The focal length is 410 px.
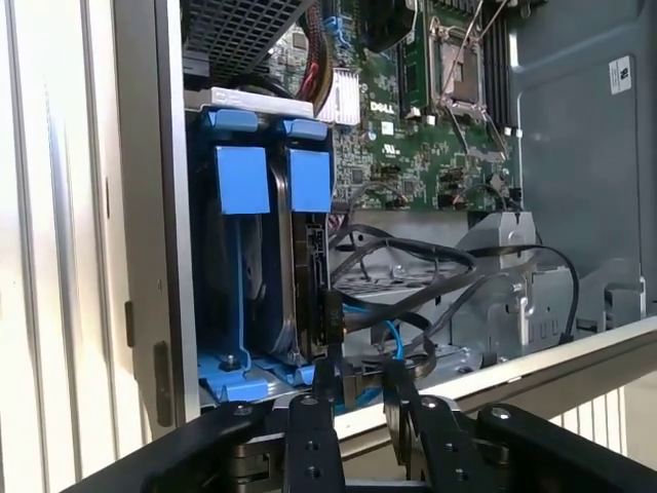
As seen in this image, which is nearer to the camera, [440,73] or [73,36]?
[73,36]

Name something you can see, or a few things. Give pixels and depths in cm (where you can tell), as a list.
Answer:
- thin blue wire [398, 346]
- disk [309, 278]: 17.9 cm

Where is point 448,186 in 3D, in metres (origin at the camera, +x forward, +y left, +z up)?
(0.413, -0.122, 0.067)

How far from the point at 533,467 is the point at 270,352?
0.12m

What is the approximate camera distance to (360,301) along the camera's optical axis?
0.767ft

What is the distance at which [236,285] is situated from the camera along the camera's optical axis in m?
0.20

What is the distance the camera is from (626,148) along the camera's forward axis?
37.3 centimetres

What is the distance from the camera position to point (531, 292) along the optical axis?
0.35m

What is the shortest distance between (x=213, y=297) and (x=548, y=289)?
0.965 ft

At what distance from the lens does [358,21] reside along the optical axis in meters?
0.35

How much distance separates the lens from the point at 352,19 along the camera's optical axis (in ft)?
1.16

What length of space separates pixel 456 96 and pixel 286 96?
0.25 meters

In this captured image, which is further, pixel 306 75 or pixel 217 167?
pixel 306 75

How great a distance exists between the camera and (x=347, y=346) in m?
0.25

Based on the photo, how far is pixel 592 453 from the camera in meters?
0.09

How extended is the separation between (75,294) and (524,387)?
287mm

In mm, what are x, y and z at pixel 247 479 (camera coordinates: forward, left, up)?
(103, 20, -58)

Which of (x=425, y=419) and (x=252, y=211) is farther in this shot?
(x=252, y=211)
